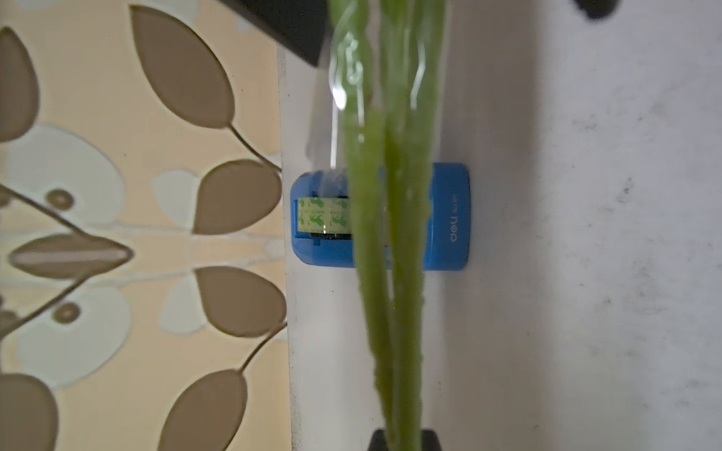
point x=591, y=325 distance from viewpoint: 12.5 cm.
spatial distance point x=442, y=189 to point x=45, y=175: 33.5 cm.
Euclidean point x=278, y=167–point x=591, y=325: 36.0 cm.
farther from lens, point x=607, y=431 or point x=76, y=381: Point x=76, y=381.
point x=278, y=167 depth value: 42.4 cm.
